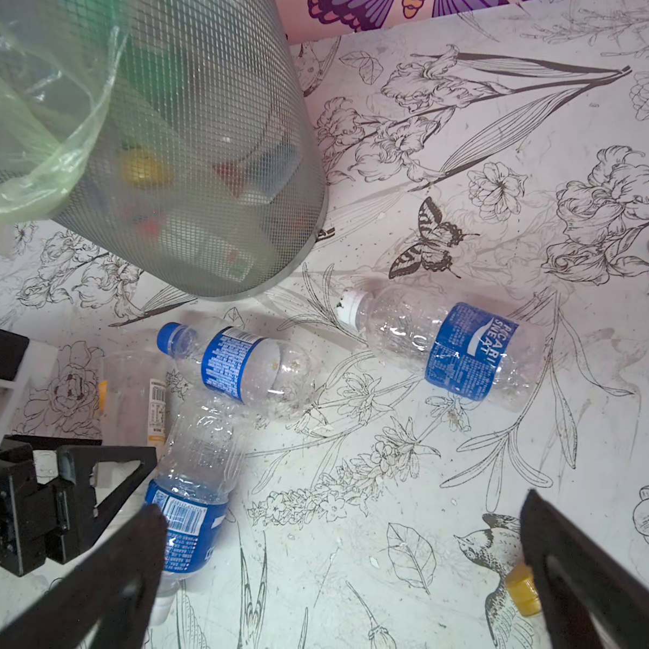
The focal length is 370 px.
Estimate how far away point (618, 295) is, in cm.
30.5
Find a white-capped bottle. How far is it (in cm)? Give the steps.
Location: (195, 512)
Endpoints: (146, 496), (222, 521)
Apparent size = sqrt((222 - 146)^2 + (521 - 496)^2) = 80 px
Actual size ≈ 6.2 cm
Distance from the camera = focal length * actual size / apparent size = 370 * 6.2 / 80 = 28.7 cm
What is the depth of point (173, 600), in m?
0.308
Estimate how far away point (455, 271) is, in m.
0.344
